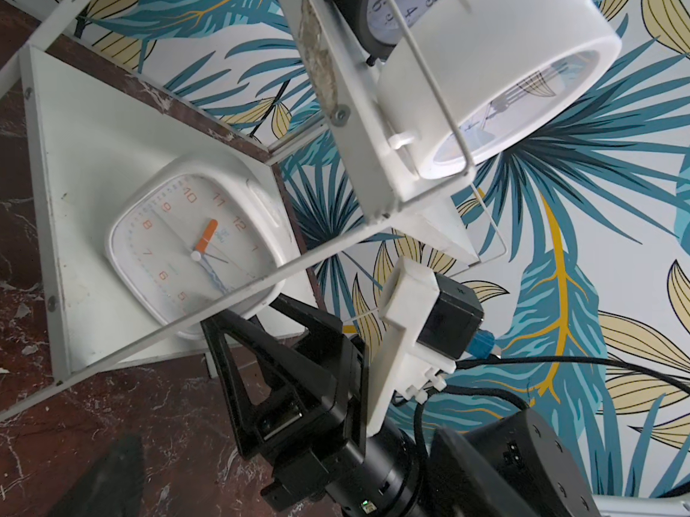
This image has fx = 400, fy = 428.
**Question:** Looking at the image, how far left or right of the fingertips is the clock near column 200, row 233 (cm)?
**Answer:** 4.9 cm to the left.

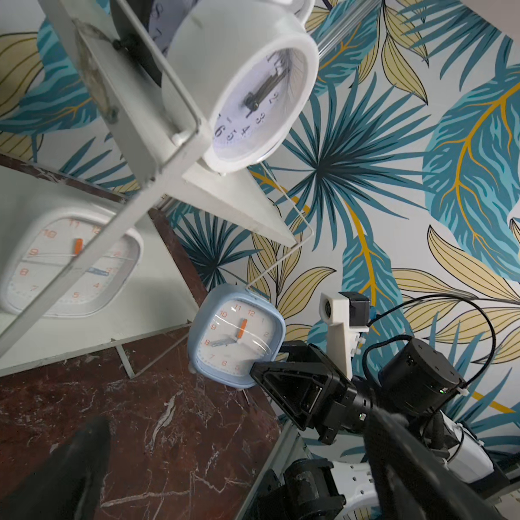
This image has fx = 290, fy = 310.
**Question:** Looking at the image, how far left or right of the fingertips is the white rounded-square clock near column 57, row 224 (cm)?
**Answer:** 12.1 cm to the left.

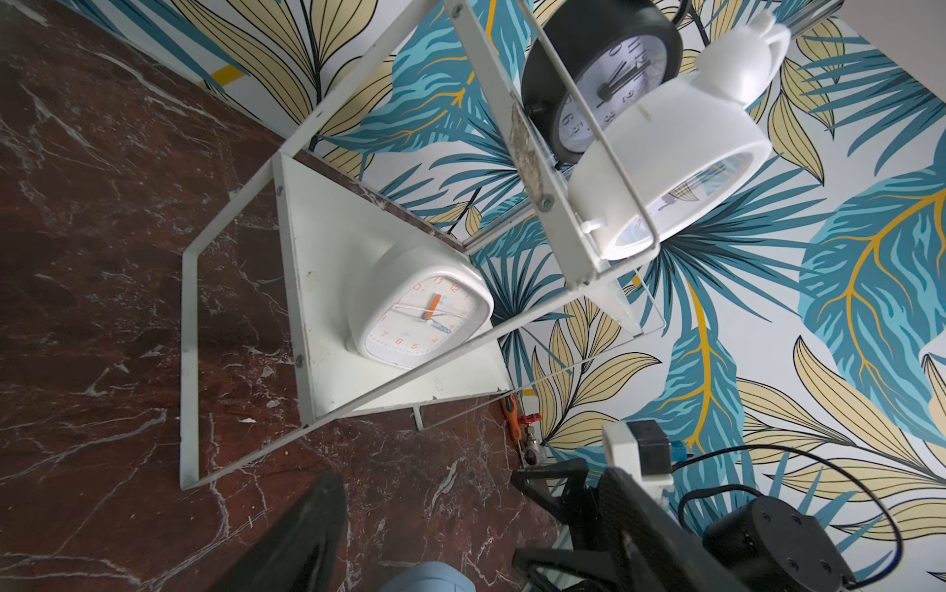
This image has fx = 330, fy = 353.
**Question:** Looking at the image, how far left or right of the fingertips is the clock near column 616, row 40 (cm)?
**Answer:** 7.6 cm to the right.

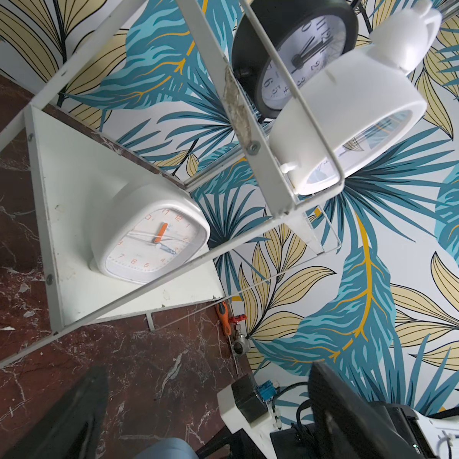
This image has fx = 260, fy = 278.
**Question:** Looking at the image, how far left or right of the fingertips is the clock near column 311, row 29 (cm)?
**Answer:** 7.6 cm to the right.

